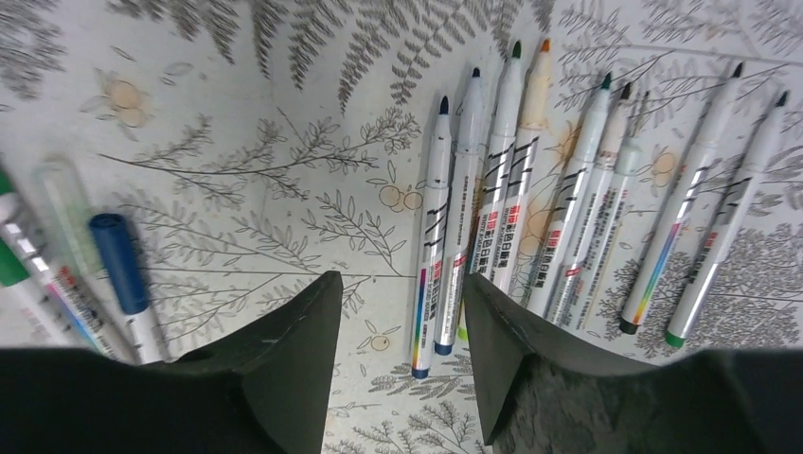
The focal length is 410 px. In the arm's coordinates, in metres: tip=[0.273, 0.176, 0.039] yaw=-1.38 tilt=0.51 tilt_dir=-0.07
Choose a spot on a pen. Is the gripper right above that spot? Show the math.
Pen: pixel (673, 221)
Going straight down, the gripper lands at: (392, 241)
Error right in the image ≈ 0.133 m
Error up in the image ≈ 0.004 m
Image right, in the arm's axes = (cos(yaw), sin(yaw)) = (cos(-1.38), sin(-1.38)) = (0.190, -0.982)
Image up, in the arm's axes = (-sin(yaw), cos(yaw)) = (0.982, 0.190)
Move = error right * image right + error up * image up = 0.133 * (0.190, -0.982) + 0.004 * (0.982, 0.190) = (0.029, -0.130) m
Goal = tip + move = (0.273, 0.176) + (0.029, -0.130) = (0.302, 0.046) m
Distance to move = sqrt(0.029^2 + (-0.130)^2) = 0.133 m
Lined up (within 0.02 m)? 0.133 >= 0.02, so no
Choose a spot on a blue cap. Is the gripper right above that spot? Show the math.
Blue cap: pixel (107, 224)
Going straight down, the gripper lands at: (392, 241)
Error right in the image ≈ -0.111 m
Error up in the image ≈ 0.018 m
Image right, in the arm's axes = (cos(yaw), sin(yaw)) = (cos(-1.38), sin(-1.38)) = (0.190, -0.982)
Image up, in the arm's axes = (-sin(yaw), cos(yaw)) = (0.982, 0.190)
Move = error right * image right + error up * image up = -0.111 * (0.190, -0.982) + 0.018 * (0.982, 0.190) = (-0.003, 0.112) m
Goal = tip + move = (0.273, 0.176) + (-0.003, 0.112) = (0.270, 0.288) m
Distance to move = sqrt((-0.003)^2 + 0.112^2) = 0.112 m
Lined up (within 0.02 m)? 0.112 >= 0.02, so no
